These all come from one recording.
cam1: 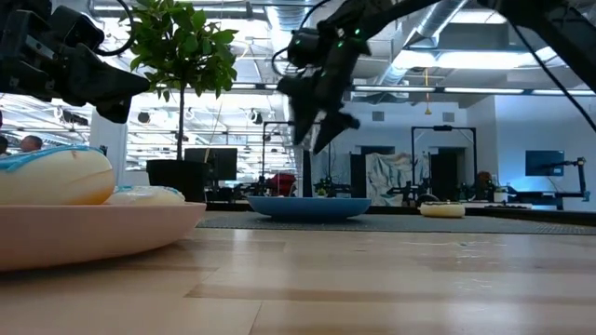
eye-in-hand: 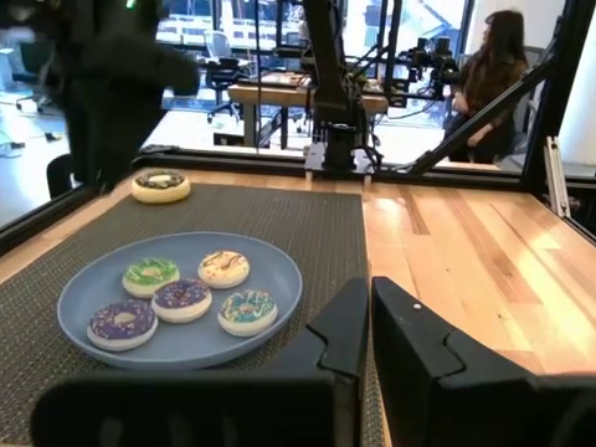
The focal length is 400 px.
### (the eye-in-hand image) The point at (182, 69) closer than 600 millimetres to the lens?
Yes

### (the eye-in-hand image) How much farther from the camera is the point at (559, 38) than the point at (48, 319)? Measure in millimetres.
Estimated 290 millimetres.

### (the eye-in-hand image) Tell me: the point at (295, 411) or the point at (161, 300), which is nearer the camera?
The point at (295, 411).

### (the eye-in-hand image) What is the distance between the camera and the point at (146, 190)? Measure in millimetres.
641 millimetres from the camera.

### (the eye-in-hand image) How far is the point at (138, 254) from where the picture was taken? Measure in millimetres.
Looks like 426 millimetres.

